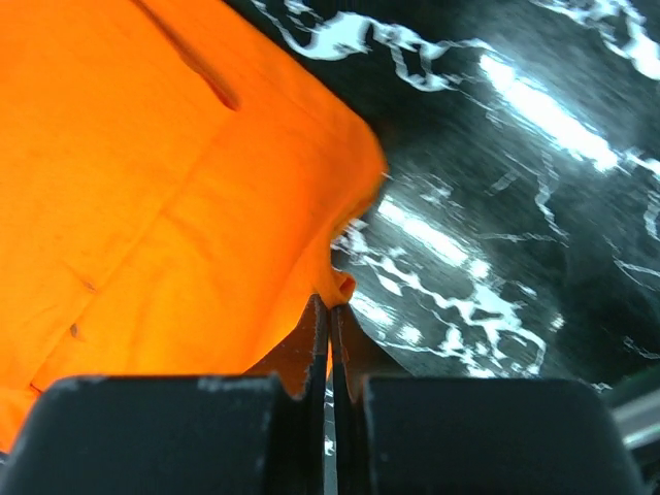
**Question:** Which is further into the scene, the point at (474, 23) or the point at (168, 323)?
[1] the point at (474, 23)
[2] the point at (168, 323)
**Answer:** [2]

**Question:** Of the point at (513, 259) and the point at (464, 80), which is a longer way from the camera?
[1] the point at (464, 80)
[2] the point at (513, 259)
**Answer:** [2]

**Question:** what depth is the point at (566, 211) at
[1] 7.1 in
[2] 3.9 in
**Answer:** [1]

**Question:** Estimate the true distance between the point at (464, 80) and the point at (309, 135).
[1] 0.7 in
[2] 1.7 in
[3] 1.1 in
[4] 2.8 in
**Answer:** [4]

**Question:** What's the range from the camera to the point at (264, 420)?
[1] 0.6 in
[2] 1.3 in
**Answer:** [2]

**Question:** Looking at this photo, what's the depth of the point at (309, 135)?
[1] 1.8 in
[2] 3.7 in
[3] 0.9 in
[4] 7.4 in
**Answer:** [4]

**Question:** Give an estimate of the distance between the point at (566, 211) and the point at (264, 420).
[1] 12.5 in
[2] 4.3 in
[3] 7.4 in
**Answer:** [3]

